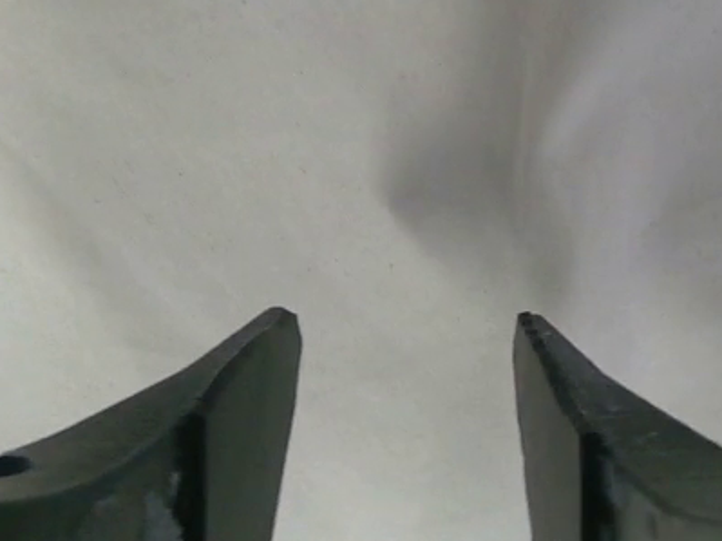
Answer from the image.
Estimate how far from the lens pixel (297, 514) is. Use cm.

24.7 centimeters

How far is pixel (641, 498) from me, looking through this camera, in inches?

2.5 inches

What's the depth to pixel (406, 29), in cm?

16.4 centimeters

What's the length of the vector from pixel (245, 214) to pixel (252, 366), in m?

0.085 meters

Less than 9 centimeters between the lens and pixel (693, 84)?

no

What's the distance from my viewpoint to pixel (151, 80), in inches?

7.1 inches

